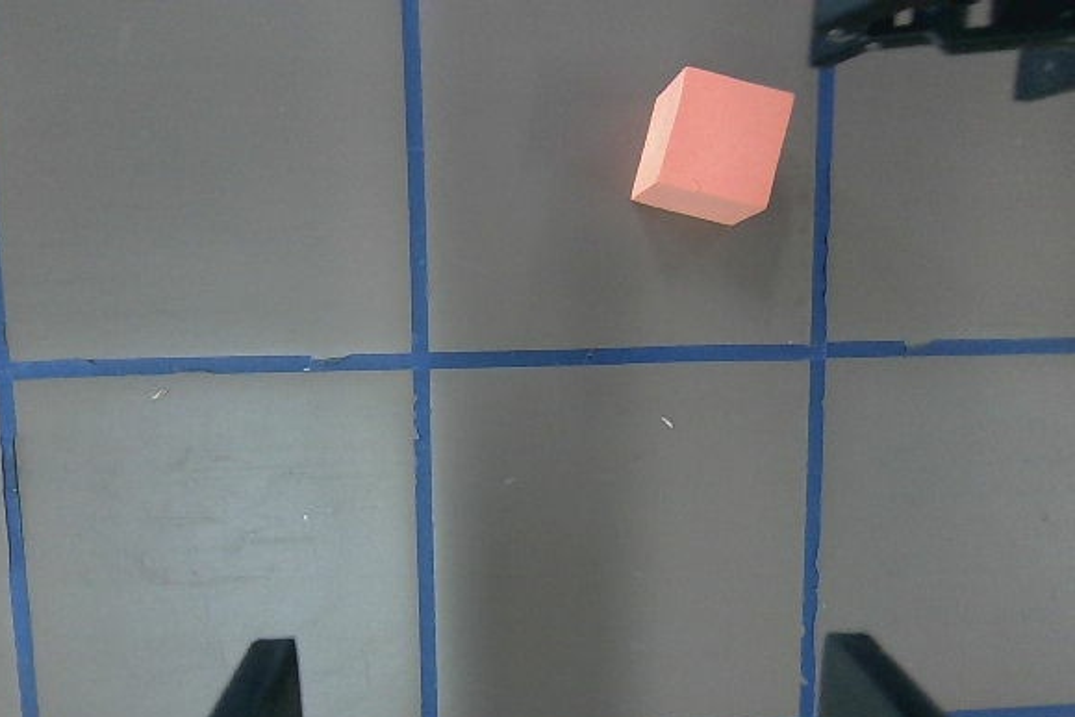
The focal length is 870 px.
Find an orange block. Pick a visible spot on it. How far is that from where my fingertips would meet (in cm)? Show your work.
Where the fingertips would meet: pixel (559, 651), depth ≈ 15.9 cm
Orange block: pixel (718, 128), depth ≈ 44.4 cm
Ahead = object depth - fingertip depth = 44.4 - 15.9 = 28.5 cm
Right of the fingertips ≈ 10.2 cm
Down from the fingertips ≈ -19.9 cm
Straight-line distance = sqrt(ahead^2 + right^2 + down^2) = sqrt(28.5^2 + 10.2^2 + (-19.9)^2) = 36.2 cm
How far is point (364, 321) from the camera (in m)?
0.51
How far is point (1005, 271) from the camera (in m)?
0.53
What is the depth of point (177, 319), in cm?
50.0
